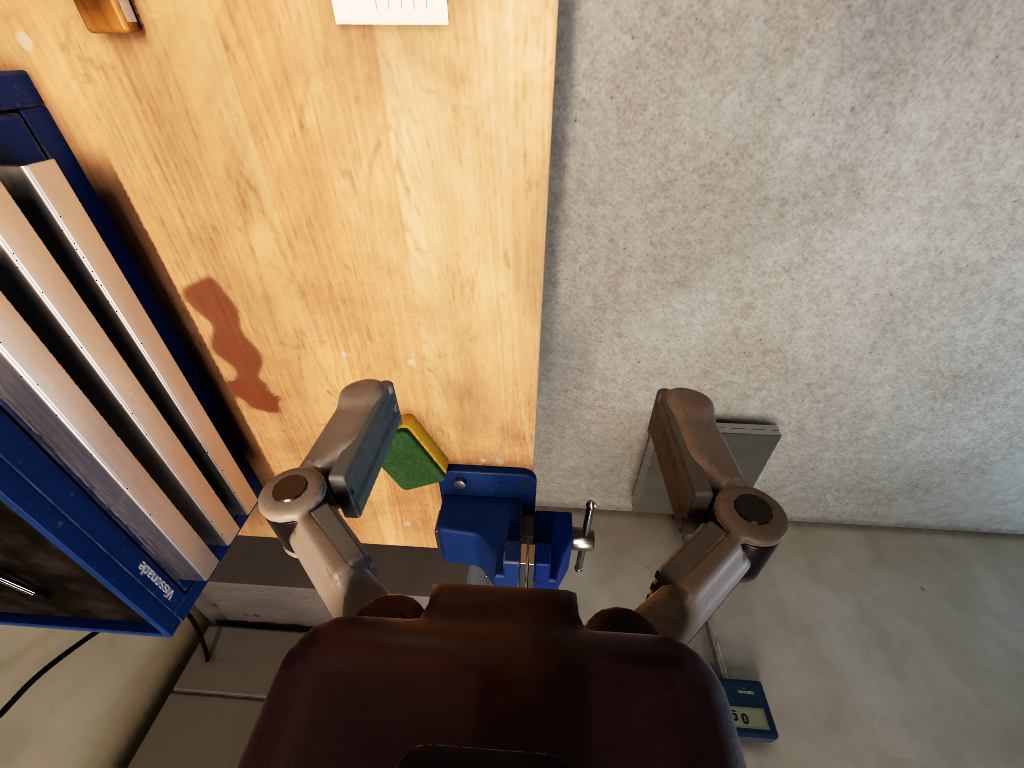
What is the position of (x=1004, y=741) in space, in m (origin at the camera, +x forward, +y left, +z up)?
(1.380, -1.577, -1.145)

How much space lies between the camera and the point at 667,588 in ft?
0.242

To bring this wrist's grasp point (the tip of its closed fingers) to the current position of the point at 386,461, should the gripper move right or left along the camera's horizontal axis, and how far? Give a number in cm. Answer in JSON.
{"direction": "left", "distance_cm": 15.5}

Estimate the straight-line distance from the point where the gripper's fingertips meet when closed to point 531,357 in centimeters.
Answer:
33.4

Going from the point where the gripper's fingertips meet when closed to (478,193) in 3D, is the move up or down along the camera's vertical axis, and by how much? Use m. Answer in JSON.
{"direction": "up", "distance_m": 0.161}

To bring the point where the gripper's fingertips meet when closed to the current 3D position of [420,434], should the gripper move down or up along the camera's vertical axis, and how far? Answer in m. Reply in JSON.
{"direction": "down", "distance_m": 0.055}

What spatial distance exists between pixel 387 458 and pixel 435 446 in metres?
0.059

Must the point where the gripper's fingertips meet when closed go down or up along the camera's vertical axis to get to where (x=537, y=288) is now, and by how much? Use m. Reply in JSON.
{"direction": "up", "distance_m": 0.095}

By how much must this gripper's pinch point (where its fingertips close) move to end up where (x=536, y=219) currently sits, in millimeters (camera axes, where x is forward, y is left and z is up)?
(243, -18, 144)

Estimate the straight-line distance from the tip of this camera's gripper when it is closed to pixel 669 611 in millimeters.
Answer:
63

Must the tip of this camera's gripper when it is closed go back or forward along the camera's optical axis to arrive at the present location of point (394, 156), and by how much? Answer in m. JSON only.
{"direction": "forward", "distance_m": 0.220}

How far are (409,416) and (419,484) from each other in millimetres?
97

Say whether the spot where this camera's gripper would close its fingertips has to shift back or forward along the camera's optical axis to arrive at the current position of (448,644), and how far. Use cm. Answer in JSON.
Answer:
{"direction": "back", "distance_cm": 6.6}

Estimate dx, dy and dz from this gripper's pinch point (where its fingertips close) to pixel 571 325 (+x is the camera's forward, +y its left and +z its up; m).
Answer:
(1.314, -0.195, 0.200)

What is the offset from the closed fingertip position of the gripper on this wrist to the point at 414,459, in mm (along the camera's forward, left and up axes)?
(397, 120, -85)

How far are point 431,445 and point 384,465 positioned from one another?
0.204ft

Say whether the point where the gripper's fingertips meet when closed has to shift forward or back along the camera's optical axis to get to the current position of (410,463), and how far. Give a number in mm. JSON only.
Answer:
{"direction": "forward", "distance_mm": 402}

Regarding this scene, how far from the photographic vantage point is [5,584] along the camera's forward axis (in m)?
0.414

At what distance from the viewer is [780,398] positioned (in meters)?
1.566

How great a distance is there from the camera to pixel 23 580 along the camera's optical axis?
0.431 meters
